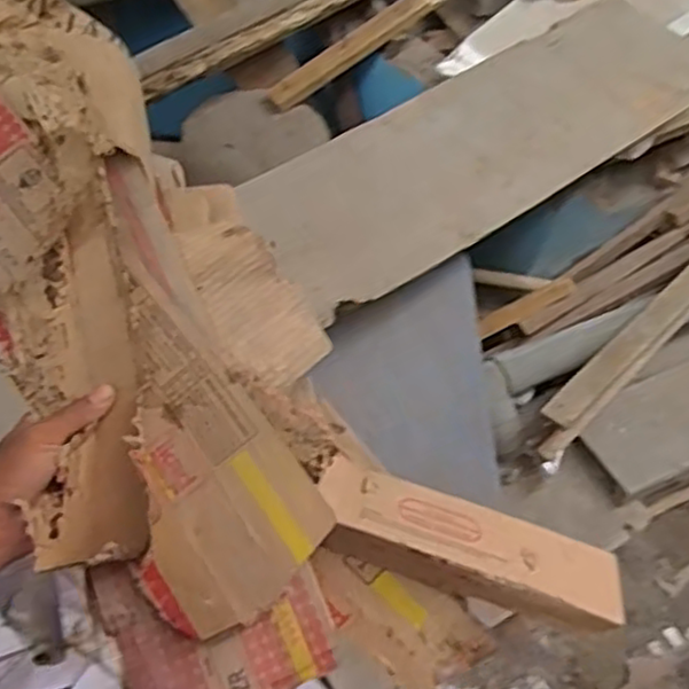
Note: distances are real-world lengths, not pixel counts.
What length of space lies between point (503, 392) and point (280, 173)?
2.336ft

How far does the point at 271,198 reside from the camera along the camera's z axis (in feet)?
4.406

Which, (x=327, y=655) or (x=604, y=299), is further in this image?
(x=604, y=299)

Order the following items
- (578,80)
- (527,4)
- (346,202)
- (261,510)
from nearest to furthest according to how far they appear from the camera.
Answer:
(261,510) < (346,202) < (578,80) < (527,4)

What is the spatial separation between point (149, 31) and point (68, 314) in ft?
4.001

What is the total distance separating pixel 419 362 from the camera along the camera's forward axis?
4.676 ft

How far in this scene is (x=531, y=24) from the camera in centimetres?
169.1

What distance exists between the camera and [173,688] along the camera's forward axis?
58.4cm

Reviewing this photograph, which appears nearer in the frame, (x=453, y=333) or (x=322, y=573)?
(x=322, y=573)

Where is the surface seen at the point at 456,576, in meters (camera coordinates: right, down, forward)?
(0.084, 0.173, 0.606)

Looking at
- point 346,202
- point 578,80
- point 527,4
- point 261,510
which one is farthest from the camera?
point 527,4

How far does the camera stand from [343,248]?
51.18 inches

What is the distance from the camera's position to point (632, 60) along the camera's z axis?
1.600 m

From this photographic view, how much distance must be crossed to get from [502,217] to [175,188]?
772mm

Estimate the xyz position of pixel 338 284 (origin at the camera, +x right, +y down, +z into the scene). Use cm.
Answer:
(-1.0, -9.6, 123.9)

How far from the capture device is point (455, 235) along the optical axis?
1325mm

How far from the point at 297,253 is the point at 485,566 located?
2.470ft

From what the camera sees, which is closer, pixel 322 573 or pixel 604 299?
pixel 322 573

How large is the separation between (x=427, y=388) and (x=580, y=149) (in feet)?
1.732

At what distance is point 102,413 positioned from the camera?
614mm

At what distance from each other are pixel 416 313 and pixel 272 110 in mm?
745

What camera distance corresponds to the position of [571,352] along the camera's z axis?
5.858 ft

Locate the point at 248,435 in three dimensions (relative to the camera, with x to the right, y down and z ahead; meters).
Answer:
(-0.075, 0.069, 0.603)
